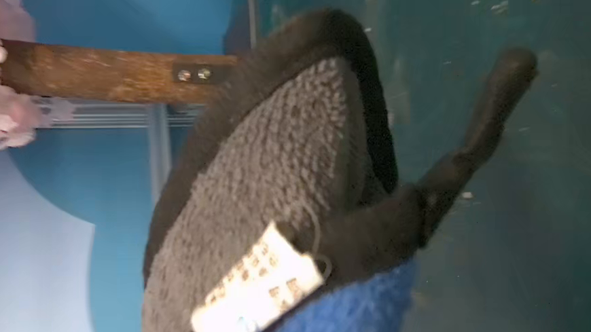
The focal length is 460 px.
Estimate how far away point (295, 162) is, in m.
0.082
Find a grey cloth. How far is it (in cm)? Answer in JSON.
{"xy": [288, 171], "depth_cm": 8.2}
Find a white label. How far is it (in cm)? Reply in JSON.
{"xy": [274, 275], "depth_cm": 7.8}
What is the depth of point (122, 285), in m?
0.600
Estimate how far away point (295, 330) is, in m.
0.076
